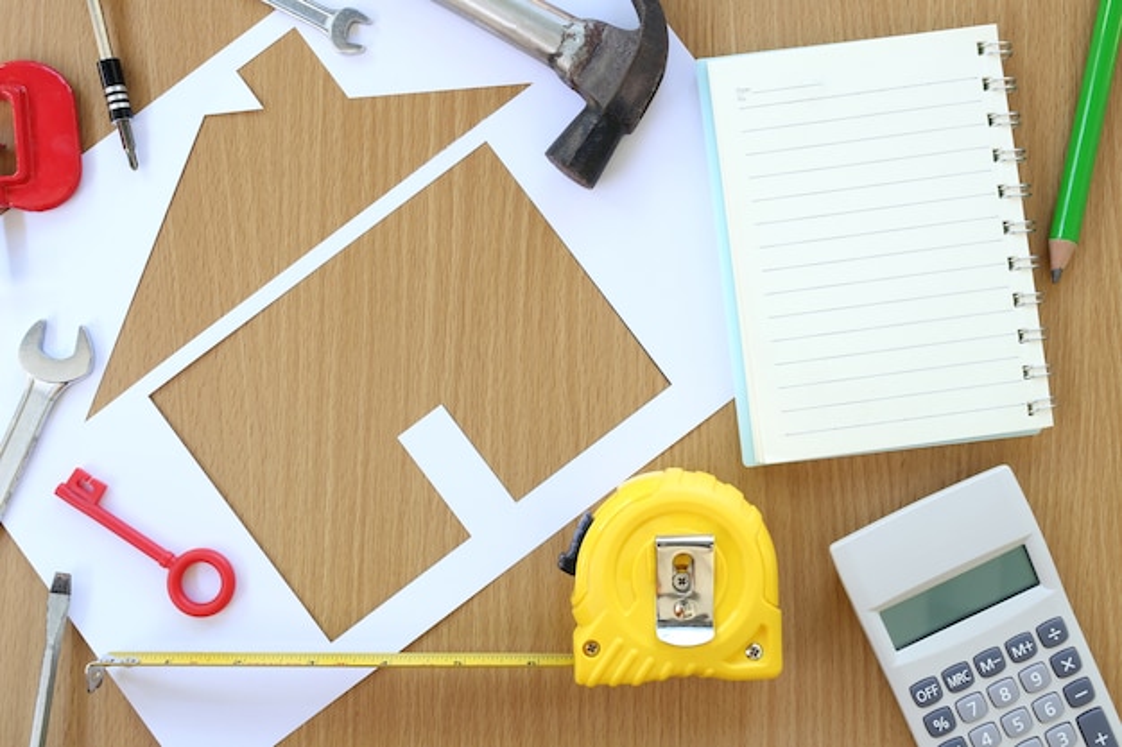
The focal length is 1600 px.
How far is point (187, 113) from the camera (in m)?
0.556
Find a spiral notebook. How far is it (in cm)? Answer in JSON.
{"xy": [873, 244], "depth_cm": 54.1}
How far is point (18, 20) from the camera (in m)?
0.559
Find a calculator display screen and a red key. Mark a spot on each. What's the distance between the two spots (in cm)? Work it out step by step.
Calculator display screen: at (959, 597), depth: about 53.4 cm
Red key: at (167, 559), depth: about 54.7 cm
Difference across the image: about 26.7 cm
Depth difference = 54.7 - 53.4 = 1.3 cm
Total distance = sqrt(difference across the image^2 + depth difference^2) = sqrt(26.7^2 + 1.3^2) = 26.7 cm
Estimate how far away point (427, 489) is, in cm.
55.2
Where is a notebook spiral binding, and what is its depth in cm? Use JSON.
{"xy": [1018, 224], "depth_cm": 54.1}
